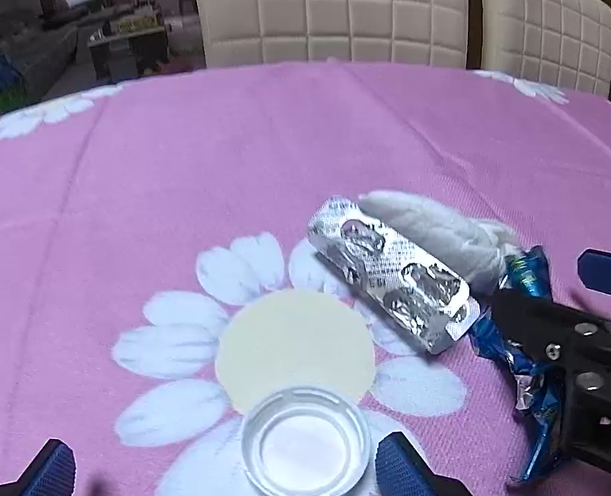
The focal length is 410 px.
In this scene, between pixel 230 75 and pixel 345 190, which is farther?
pixel 230 75

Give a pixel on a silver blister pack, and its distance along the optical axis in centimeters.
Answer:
(394, 272), 15.3 centimeters

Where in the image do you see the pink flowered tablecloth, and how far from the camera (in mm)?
(158,193), 223 mm

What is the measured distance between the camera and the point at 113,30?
269.5 cm

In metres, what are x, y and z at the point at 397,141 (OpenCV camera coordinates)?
(0.067, -0.077, 0.283)

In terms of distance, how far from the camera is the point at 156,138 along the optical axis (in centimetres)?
27.9

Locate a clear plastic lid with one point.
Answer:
(304, 445)

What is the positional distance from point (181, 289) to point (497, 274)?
0.420 ft

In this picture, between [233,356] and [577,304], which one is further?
[577,304]

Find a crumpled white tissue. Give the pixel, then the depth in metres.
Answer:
(441, 230), 0.149 metres

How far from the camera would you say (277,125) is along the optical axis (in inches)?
11.53

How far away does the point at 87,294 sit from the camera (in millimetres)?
164

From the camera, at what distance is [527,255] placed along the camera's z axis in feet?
0.452

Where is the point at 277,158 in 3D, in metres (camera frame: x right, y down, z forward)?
(-0.016, -0.057, 0.256)

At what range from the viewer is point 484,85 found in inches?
17.02

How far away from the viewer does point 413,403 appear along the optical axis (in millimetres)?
135

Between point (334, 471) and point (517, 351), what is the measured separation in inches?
3.04

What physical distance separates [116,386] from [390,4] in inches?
22.99

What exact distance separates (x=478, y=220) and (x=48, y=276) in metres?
0.198

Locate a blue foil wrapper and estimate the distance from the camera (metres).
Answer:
[528,354], 0.121 metres

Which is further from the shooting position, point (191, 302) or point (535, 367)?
point (191, 302)

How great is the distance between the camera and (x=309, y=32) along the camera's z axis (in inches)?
20.08
